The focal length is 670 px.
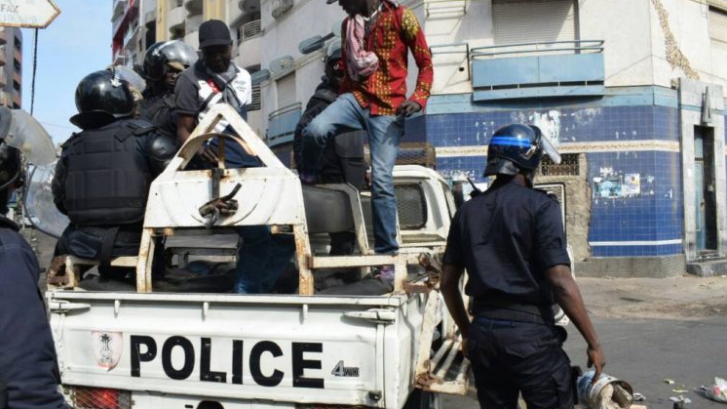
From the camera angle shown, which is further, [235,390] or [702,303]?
[702,303]

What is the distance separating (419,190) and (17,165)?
429 centimetres

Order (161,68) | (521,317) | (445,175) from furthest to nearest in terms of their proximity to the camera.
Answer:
(445,175) → (161,68) → (521,317)

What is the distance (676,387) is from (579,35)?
35.0 feet

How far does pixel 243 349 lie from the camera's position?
2.98 meters

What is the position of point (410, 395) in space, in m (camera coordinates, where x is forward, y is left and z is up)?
(3.39, -0.24, -0.97)

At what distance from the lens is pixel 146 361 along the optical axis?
312 cm

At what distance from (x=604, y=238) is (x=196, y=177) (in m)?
12.0

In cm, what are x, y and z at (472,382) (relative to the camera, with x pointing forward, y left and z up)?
(587, -95, -156)

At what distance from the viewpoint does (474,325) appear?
2.98 meters

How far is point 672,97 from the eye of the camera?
47.3 ft

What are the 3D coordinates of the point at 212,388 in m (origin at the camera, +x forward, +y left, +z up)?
(3.01, 0.68, -0.83)

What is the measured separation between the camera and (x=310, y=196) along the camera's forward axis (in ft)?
11.9

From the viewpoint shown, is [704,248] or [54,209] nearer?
[54,209]

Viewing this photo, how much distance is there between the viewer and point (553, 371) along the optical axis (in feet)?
9.19

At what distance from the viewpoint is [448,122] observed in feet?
47.9

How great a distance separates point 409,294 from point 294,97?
1931 centimetres

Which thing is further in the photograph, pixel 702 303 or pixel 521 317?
pixel 702 303

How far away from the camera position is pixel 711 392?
506 cm

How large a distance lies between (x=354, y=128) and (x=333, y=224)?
85 centimetres

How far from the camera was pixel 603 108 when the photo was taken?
46.2ft

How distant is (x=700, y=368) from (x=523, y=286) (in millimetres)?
4119

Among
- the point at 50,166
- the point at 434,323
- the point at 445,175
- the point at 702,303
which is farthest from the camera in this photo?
the point at 445,175
